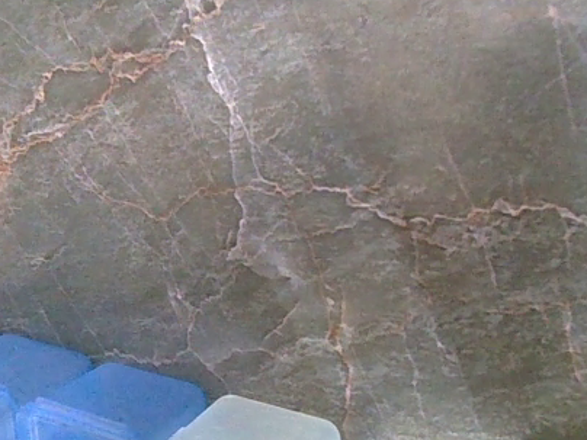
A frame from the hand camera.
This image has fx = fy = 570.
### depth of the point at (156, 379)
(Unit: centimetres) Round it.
approx. 12 centimetres

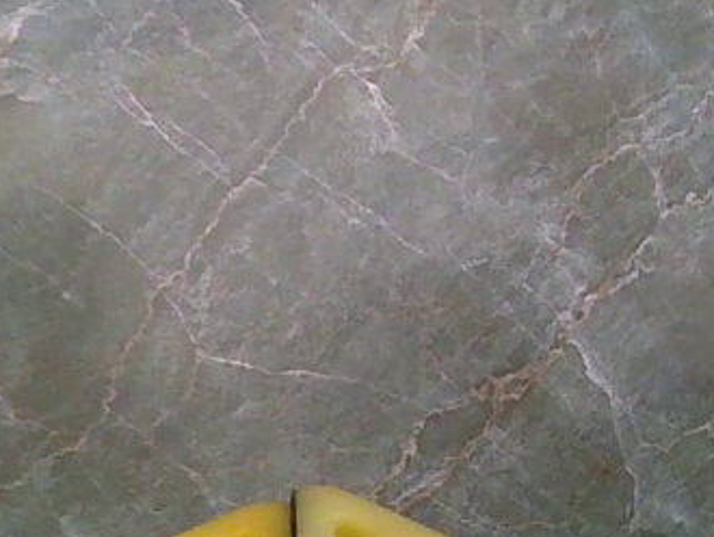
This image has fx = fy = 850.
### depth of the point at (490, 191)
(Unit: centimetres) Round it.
approx. 16 centimetres

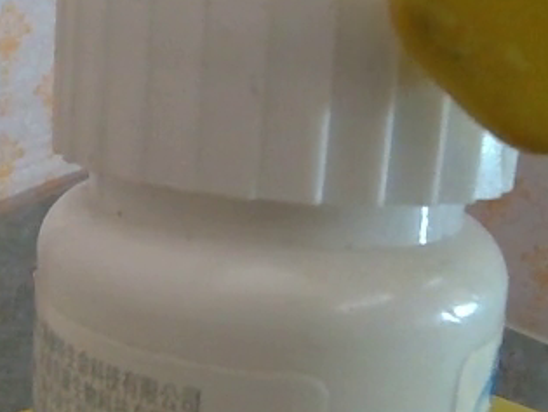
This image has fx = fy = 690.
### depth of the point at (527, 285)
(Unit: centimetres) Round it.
approx. 70 centimetres

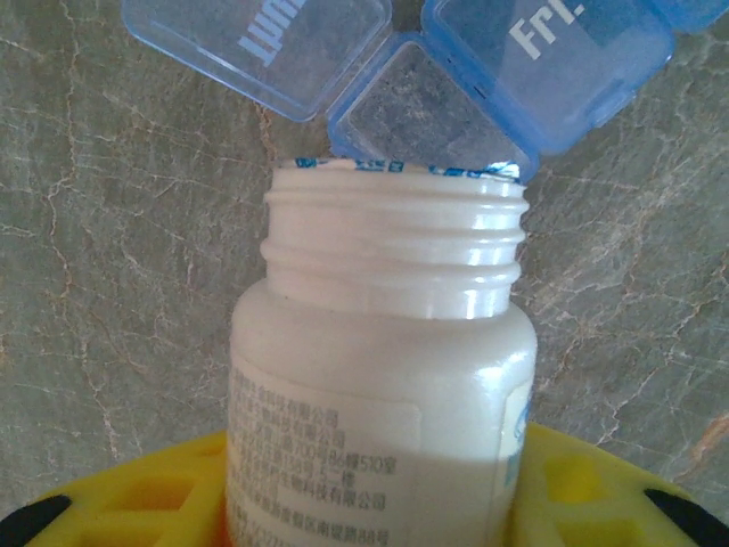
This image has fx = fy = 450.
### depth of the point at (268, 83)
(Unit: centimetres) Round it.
approx. 11 centimetres

